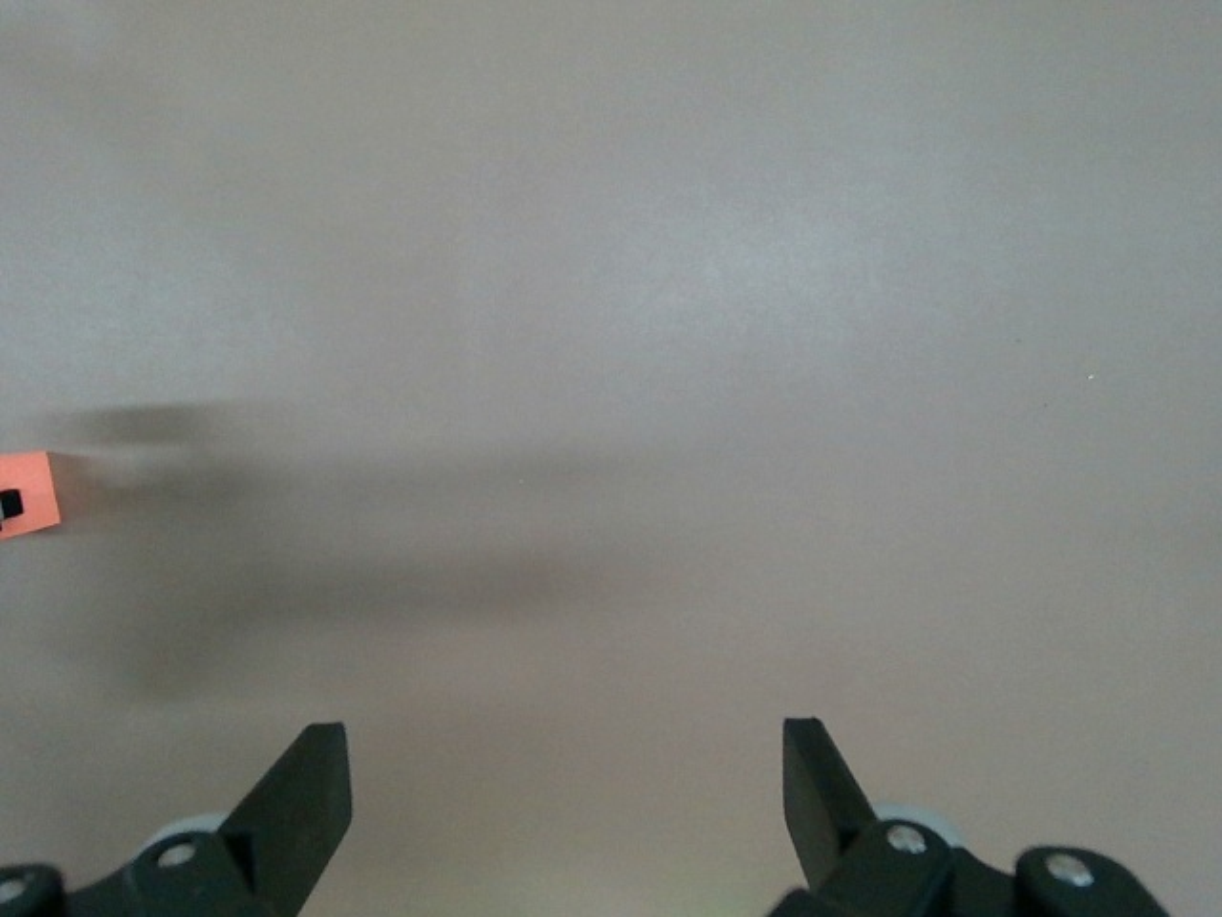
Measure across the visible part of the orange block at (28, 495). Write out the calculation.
True size ≈ 6.6 cm
Endpoints: (26, 452), (30, 532)
Size in the image = √((30 - 26)² + (532 - 452)²) = 80 px
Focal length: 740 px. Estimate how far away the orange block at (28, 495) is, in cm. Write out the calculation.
Distance = focal length × true size / size in the image = 740 × 6.6 / 80 = 61.0 cm
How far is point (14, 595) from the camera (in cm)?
63.2
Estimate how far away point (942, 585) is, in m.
0.606
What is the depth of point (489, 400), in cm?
59.8
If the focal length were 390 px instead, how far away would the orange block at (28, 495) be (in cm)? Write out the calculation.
Distance = focal length × true size / size in the image = 390 × 6.6 / 80 = 32.2 cm
